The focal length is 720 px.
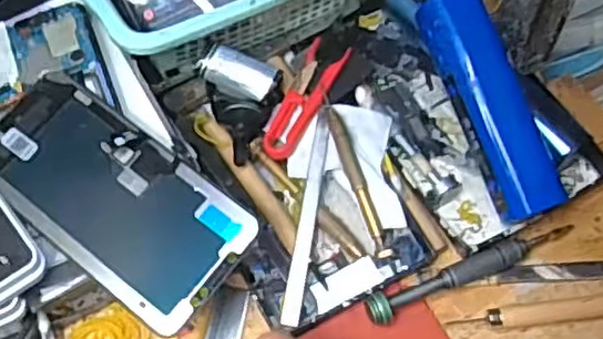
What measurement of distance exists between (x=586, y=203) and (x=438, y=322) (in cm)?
11.5

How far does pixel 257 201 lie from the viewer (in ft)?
1.353

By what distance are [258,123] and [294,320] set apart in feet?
0.380

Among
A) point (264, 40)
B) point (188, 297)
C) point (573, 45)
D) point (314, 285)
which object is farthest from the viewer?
point (573, 45)

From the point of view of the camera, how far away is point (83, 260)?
35.8 centimetres

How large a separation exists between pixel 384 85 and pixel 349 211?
9.1 centimetres

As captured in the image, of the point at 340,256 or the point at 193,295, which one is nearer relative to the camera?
the point at 193,295

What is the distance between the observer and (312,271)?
0.397m

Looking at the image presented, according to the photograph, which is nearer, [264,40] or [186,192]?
[186,192]

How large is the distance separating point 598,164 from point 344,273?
16.2 centimetres

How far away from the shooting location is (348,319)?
0.385m

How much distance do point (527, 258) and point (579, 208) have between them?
0.044 meters

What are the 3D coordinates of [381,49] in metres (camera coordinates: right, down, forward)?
(0.052, -0.077, 0.466)

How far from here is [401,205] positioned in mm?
407

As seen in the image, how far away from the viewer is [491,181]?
0.397 meters

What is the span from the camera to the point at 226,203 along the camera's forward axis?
1.181 ft

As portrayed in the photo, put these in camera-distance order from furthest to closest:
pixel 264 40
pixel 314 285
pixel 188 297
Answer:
pixel 264 40 → pixel 314 285 → pixel 188 297

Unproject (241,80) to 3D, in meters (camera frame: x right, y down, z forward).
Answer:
(-0.035, -0.051, 0.414)

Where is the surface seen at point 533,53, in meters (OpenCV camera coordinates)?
(0.143, -0.071, 0.447)

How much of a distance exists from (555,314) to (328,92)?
0.177m

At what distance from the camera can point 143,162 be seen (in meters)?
0.372

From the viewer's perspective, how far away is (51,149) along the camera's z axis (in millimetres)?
381

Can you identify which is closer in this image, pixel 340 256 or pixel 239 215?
pixel 239 215
